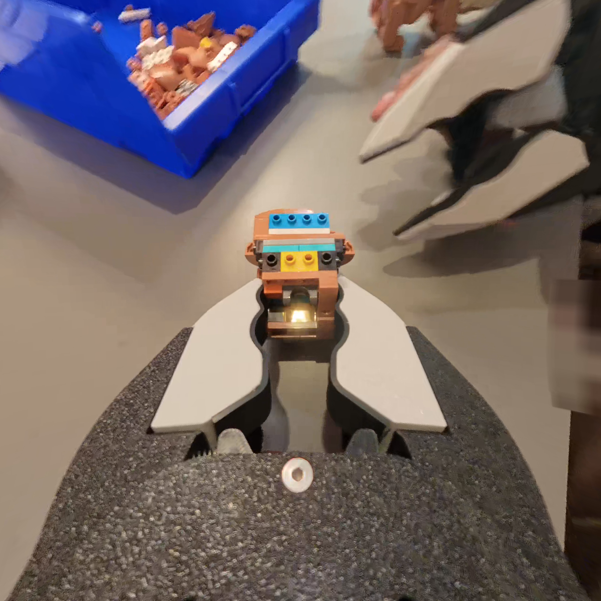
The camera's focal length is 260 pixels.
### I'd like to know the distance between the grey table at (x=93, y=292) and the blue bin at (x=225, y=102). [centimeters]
16.6 centimetres.

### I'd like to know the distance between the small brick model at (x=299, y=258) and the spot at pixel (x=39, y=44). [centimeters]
20.0 centimetres.

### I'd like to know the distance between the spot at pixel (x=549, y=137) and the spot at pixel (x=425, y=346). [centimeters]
12.6 centimetres.

